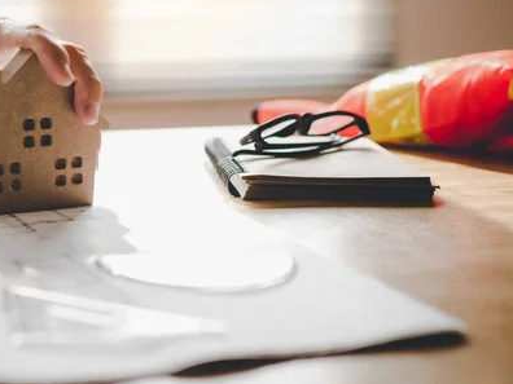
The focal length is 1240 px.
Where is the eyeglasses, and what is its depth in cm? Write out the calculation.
Location: (307, 135)
Edges: (233, 153), (368, 124)
Size in pixels = sqrt((368 - 233)^2 + (153 - 124)^2) = 138 px
True size ≈ 12.2 cm
Distance = focal length * true size / size in pixels = 1240 * 12.2 / 138 = 109.6 cm
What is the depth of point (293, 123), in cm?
109.4
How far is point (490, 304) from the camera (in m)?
0.75
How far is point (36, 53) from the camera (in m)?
0.89
